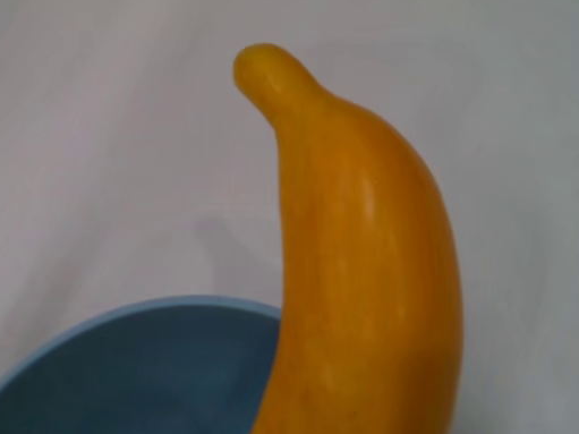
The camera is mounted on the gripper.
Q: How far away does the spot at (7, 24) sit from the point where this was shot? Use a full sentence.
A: The camera sees the spot at (7, 24) at a depth of 15.5 in.
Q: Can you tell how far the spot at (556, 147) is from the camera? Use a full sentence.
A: The distance from the camera to the spot at (556, 147) comes out to 10.8 in.
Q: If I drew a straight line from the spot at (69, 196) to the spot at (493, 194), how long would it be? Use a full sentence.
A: The straight-line distance between the spot at (69, 196) and the spot at (493, 194) is 7.5 in.
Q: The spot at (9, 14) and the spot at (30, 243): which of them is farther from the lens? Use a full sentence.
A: Seen from the camera, of the spot at (9, 14) and the spot at (30, 243) the further one is the spot at (9, 14).
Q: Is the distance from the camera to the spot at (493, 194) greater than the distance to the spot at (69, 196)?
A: No.
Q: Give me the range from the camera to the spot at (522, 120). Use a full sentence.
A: The range from the camera to the spot at (522, 120) is 11.2 in.
